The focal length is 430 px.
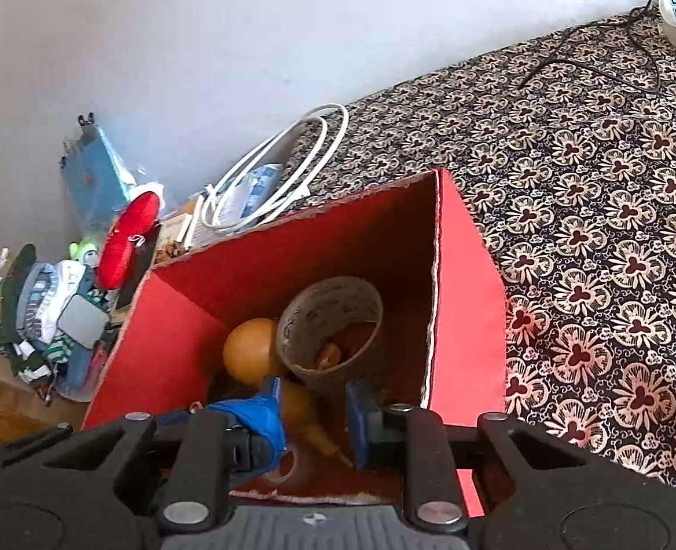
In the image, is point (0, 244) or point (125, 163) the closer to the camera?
point (125, 163)

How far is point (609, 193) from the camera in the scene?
30.1cm

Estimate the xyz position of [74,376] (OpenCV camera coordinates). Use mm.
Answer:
(-499, 193, 696)

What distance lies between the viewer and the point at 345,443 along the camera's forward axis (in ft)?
0.98

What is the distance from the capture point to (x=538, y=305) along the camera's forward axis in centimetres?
29.2

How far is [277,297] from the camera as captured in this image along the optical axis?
1.262ft

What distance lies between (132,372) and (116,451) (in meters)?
0.32

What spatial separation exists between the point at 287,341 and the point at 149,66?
0.62m

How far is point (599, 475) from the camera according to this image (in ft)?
0.20

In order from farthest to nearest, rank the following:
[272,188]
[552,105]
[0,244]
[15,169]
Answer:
1. [0,244]
2. [15,169]
3. [272,188]
4. [552,105]

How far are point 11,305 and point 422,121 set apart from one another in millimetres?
823

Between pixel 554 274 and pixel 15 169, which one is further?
pixel 15 169

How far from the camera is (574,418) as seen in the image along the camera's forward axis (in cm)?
23.3

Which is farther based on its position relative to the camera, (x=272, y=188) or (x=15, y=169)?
(x=15, y=169)

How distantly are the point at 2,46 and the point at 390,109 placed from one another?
84.7 centimetres

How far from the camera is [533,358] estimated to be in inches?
10.82

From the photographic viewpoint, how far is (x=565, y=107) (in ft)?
1.25

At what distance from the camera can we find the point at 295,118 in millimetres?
708

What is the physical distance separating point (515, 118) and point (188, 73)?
0.54m

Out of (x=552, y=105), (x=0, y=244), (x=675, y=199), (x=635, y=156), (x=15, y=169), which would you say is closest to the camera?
(x=675, y=199)

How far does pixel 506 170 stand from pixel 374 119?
0.25m

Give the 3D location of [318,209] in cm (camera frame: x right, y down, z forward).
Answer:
(-1.3, -4.4, 28.6)

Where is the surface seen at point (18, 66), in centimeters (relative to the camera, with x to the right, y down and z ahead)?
(-69.6, -46.5, 67.5)
